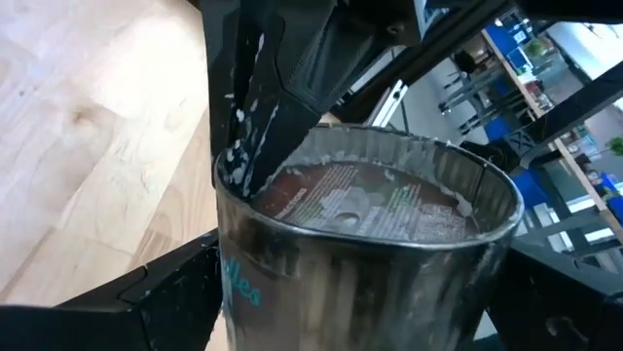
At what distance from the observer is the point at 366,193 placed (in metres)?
0.114

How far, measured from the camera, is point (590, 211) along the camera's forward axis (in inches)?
99.19

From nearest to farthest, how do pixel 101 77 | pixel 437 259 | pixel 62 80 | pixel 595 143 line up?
pixel 437 259
pixel 62 80
pixel 101 77
pixel 595 143

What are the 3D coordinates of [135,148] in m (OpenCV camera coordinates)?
(-0.137, -0.023, 0.240)

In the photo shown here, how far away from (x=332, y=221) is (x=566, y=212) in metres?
3.573

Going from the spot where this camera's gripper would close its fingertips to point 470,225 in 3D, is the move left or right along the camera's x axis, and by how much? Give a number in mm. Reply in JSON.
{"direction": "right", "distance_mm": 40}

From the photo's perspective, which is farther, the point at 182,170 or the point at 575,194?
the point at 575,194

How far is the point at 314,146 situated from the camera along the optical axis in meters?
0.125

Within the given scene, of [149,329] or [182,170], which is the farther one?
[182,170]

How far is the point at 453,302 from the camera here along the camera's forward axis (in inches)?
2.68

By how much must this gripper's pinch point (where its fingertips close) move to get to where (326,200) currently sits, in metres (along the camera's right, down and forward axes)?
(-0.006, -0.012, 0.000)

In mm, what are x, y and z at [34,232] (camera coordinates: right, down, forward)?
(-157, 30, 175)

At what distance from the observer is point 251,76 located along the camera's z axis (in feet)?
0.307

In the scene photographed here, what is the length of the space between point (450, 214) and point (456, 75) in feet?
17.689

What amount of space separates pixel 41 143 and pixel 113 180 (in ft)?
0.149

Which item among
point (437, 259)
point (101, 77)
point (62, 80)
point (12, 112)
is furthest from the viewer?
point (101, 77)

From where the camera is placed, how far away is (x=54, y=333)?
0.139 feet

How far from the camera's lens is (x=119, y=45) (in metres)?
0.276

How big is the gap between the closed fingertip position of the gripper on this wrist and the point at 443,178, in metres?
0.044

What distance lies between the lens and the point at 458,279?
66mm

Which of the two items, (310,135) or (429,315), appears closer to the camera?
(429,315)

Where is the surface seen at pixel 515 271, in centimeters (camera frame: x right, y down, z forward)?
(5.1, 2.3, 7.9)

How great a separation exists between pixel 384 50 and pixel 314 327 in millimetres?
91

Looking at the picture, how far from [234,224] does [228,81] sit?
0.141 ft

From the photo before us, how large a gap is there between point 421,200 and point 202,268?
2.97 inches

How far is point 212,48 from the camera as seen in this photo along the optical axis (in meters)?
0.092

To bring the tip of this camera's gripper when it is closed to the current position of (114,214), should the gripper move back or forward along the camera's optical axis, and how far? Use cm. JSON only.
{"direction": "forward", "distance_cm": 9.8}
